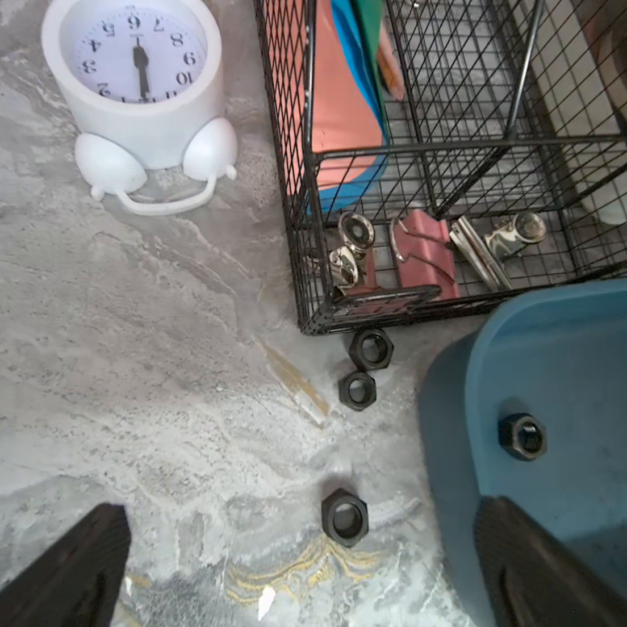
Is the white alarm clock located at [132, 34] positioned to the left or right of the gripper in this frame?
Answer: Left
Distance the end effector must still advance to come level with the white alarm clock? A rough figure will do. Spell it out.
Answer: Seven inches
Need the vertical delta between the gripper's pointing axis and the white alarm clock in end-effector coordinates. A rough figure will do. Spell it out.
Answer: Four inches up
